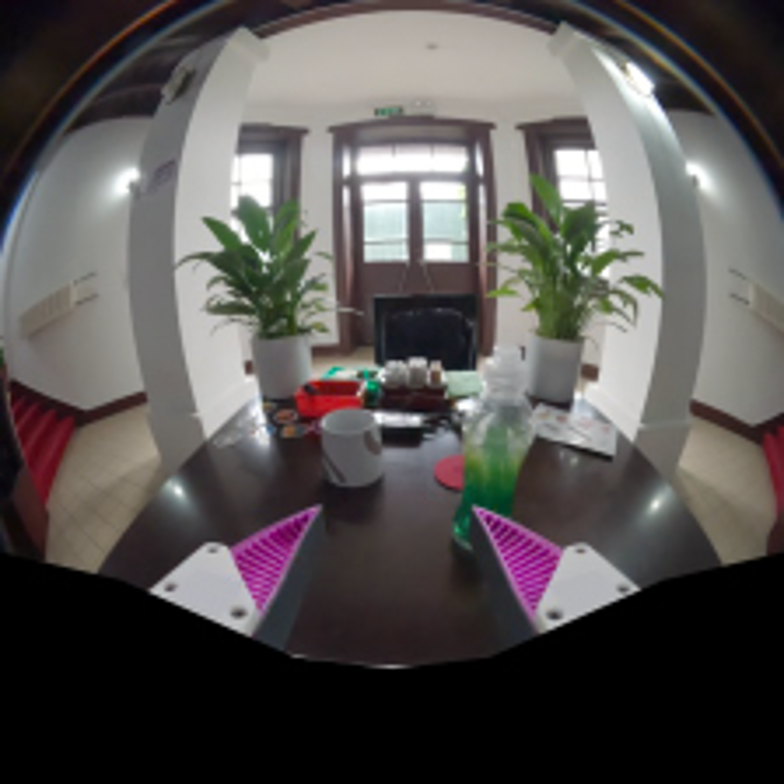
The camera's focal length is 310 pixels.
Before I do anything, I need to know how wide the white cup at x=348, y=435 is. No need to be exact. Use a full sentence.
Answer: For the white cup at x=348, y=435, the width is 8 cm.
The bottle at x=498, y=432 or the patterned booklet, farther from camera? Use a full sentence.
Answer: From the camera's viewpoint, the farther of the bottle at x=498, y=432 and the patterned booklet is the patterned booklet.
